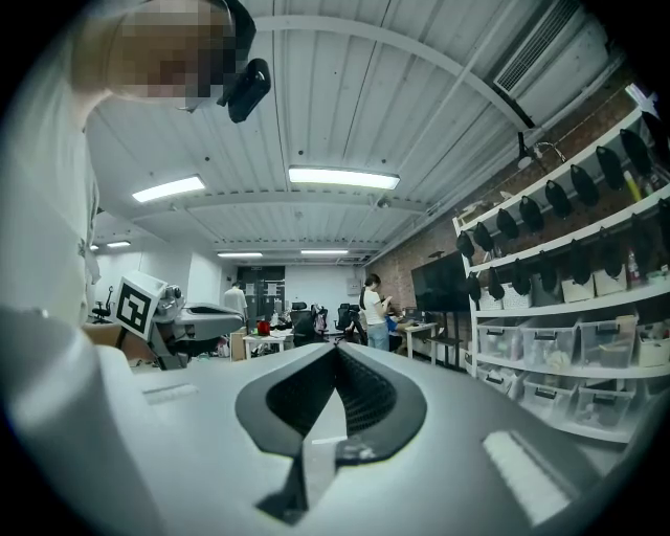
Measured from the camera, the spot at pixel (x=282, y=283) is 514.1 cm away.
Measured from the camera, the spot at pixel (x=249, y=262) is 503.6 cm away.
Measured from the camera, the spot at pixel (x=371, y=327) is 189.8 cm away.
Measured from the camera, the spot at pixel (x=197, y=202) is 189.9 cm away.
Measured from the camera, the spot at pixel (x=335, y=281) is 523.5 cm away.
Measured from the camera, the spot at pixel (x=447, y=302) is 172.2 cm away.
